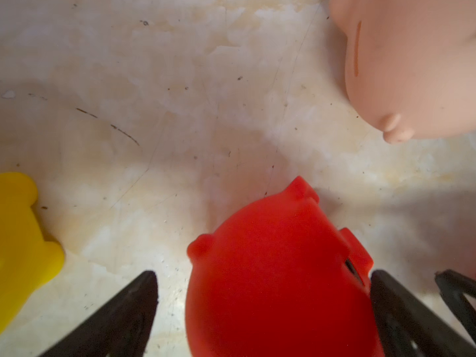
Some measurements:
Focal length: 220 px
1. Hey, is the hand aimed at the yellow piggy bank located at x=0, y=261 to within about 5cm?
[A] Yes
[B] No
[B]
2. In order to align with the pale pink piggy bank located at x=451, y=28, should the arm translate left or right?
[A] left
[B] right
[B]
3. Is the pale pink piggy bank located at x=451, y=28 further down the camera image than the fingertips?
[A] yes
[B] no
[B]
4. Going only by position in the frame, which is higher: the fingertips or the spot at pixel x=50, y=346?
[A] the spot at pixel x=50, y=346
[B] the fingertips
[B]
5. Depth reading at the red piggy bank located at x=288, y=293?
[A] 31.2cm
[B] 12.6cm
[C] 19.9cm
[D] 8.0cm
[D]
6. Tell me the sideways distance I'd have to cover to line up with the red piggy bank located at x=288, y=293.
Right: 1.0cm.
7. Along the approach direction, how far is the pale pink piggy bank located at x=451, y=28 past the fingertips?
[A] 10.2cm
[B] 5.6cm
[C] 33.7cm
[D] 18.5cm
[B]
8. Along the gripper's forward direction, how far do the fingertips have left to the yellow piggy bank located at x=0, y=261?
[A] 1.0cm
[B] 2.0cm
[A]
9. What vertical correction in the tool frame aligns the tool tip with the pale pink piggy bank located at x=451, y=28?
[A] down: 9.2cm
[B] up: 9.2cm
[B]
